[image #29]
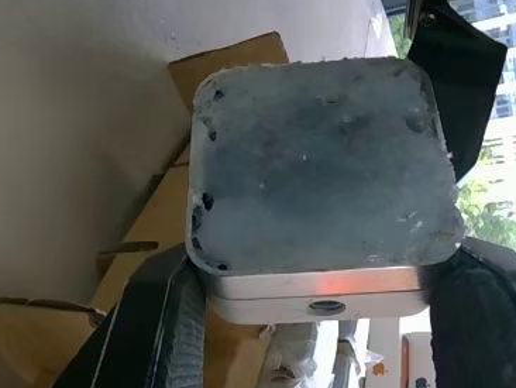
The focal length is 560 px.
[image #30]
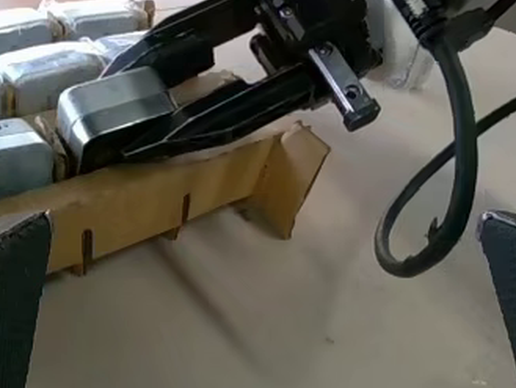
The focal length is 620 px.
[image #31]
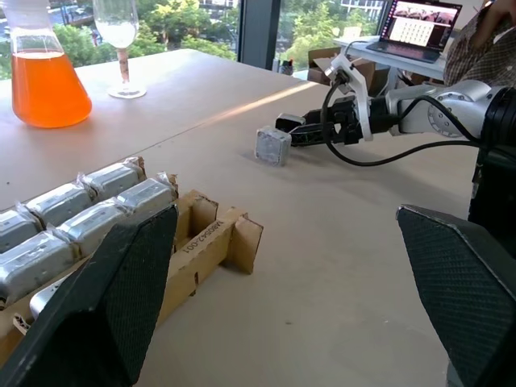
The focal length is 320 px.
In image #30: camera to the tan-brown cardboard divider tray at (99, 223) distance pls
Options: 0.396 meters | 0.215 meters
0.215 meters
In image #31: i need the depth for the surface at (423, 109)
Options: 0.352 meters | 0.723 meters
0.352 meters
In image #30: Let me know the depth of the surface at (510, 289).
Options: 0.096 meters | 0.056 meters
0.096 meters
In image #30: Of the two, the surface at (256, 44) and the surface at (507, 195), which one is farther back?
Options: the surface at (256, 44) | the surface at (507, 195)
the surface at (507, 195)
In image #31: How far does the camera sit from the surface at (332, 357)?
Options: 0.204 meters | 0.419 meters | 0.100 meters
0.204 meters
